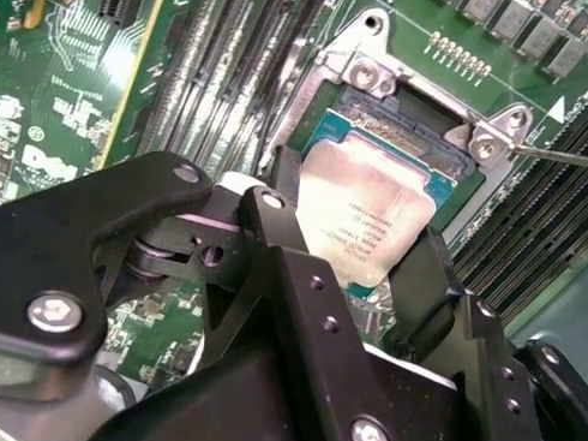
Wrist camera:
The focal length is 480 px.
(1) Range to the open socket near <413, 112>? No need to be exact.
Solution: It's about 15 cm away.
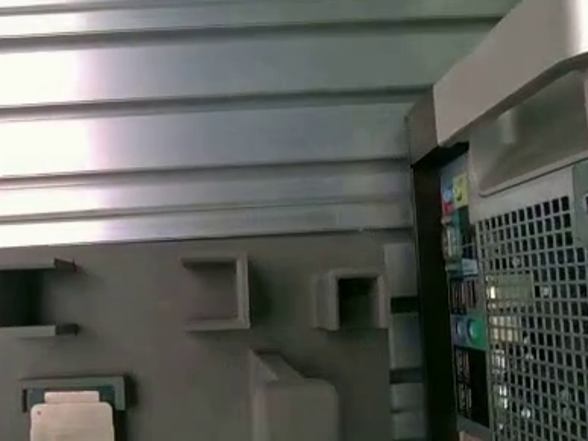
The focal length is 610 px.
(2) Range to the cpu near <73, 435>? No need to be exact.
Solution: It's about 29 cm away.
